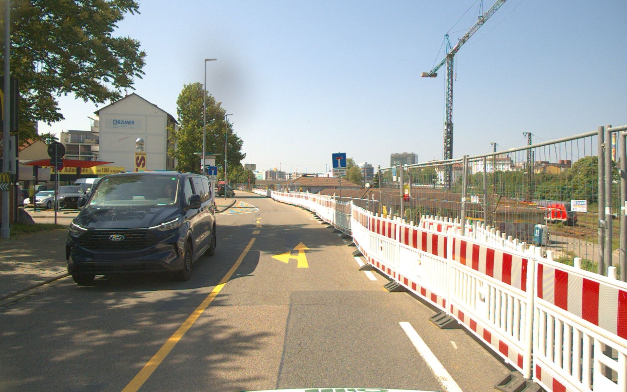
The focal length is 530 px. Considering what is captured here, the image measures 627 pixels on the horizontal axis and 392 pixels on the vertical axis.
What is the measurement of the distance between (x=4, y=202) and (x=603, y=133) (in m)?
16.4

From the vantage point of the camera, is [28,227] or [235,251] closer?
[235,251]

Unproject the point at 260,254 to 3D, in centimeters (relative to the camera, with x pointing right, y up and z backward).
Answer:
(-144, -145, -1305)

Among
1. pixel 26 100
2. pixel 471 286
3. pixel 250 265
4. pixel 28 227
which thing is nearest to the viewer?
pixel 471 286

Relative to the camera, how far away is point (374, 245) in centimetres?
1022

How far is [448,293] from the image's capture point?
6396 millimetres

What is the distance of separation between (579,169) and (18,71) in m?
17.4

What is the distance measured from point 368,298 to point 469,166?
2277 millimetres

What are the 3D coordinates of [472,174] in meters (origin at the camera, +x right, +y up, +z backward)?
(2.10, 0.24, -7.22)

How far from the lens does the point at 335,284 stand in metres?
8.95

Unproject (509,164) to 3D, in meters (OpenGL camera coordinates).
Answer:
(2.13, 0.30, -5.86)

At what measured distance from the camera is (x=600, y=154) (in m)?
4.09

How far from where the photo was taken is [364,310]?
6.93m

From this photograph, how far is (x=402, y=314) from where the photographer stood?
22.3ft

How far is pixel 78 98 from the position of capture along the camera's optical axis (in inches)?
788

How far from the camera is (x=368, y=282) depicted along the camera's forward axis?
29.7 feet

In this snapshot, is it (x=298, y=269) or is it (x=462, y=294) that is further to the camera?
(x=298, y=269)

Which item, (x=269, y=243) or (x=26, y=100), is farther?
(x=26, y=100)

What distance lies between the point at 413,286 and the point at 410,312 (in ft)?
2.63

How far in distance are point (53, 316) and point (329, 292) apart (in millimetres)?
3807

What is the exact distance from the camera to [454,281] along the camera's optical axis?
20.3 feet

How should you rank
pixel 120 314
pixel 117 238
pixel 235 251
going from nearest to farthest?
pixel 120 314 < pixel 117 238 < pixel 235 251

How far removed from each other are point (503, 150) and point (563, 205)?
1466mm
